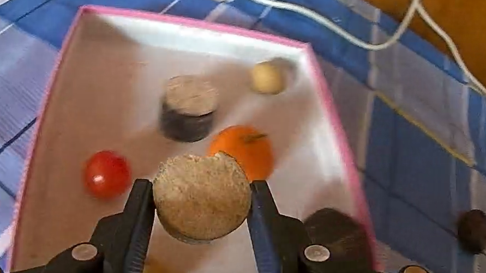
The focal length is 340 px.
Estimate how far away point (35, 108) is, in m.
0.198
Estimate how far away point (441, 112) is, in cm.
32.5
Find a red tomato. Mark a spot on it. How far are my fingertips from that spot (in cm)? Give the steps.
Where the fingertips would meet: pixel (198, 187), depth ≈ 13.1 cm
Red tomato: pixel (106, 171), depth ≈ 16.1 cm
Forward = object depth - fingertip depth = 16.1 - 13.1 = 3.0 cm
Right of the fingertips ≈ -4.6 cm
Down from the fingertips ≈ 0.1 cm
Straight-line distance = √(forward² + right² + down²) = √(3.0² + (-4.6)² + 0.1²) = 5.5 cm
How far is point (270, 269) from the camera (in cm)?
7.3
